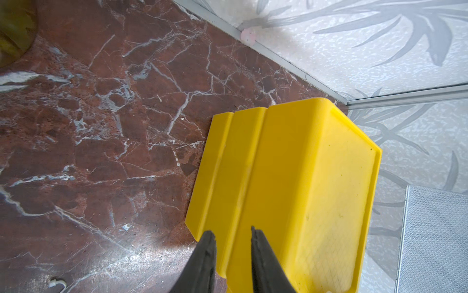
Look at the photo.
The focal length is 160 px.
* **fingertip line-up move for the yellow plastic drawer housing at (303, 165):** Right by 0.063 metres / up by 0.008 metres
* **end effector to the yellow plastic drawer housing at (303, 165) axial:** 0.060 metres
